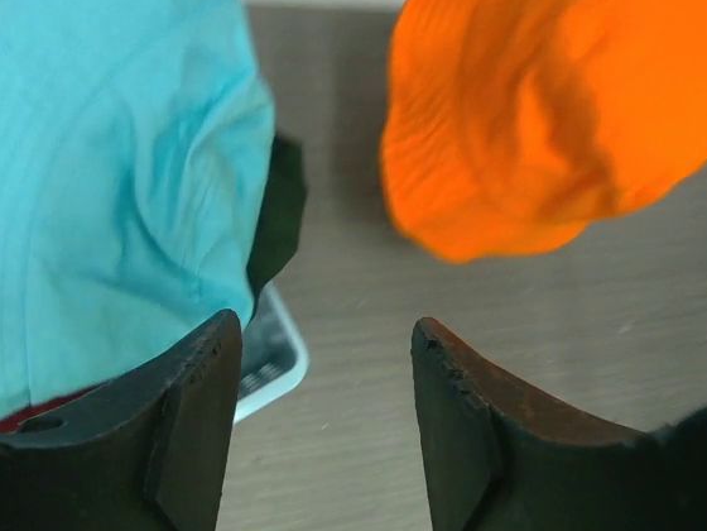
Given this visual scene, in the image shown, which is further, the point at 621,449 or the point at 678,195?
the point at 678,195

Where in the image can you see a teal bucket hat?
[49,182]

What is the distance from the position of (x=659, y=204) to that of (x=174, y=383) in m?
0.56

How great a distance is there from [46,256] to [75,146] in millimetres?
51

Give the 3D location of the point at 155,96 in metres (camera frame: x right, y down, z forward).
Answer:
(-0.091, -0.077, 0.245)

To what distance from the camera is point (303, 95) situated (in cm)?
45.9

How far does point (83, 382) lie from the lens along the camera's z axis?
24.6cm

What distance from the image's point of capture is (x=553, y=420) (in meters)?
0.08

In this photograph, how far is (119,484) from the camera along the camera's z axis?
0.204 ft

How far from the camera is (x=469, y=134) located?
0.31m

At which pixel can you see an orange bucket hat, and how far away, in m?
[568,95], 0.266 m

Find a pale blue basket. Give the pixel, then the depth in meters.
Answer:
[283, 359], 0.349 meters

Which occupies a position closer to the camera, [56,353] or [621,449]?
[621,449]

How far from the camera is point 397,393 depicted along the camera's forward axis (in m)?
0.45

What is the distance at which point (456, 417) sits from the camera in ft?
0.30

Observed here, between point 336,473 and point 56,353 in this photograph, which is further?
point 336,473

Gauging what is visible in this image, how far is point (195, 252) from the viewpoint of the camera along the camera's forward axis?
26.8 cm

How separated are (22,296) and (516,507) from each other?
0.778 feet

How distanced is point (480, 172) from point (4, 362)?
0.25 m

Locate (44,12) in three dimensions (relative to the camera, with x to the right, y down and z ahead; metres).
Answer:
(-0.131, -0.108, 0.224)
